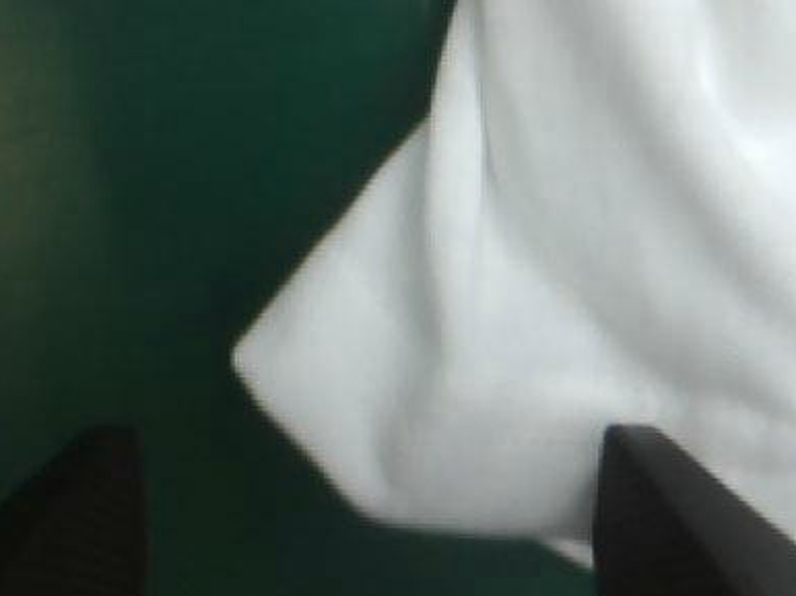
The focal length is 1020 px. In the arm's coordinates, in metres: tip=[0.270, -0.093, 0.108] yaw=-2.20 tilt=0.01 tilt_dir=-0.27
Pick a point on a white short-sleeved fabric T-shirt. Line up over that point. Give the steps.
White short-sleeved fabric T-shirt: at (708, 196)
Spot straight below the gripper: (378, 434)
Error right in the image: about 0.039 m
Error up in the image: about 0.032 m
Image right, in the arm's axes = (cos(yaw), sin(yaw)) = (cos(-2.20), sin(-2.20)) = (-0.589, -0.808)
Image up, in the arm's axes = (-sin(yaw), cos(yaw)) = (0.808, -0.589)
Move = error right * image right + error up * image up = 0.039 * (-0.589, -0.808) + 0.032 * (0.808, -0.589) = (0.003, -0.050) m
Target = tip + move = (0.270, -0.093) + (0.003, -0.050) = (0.273, -0.143) m
Length of the move = sqrt(0.003^2 + (-0.050)^2) = 0.050 m
Lined up before moving (within 0.02 m)? 0.050 >= 0.02, so no
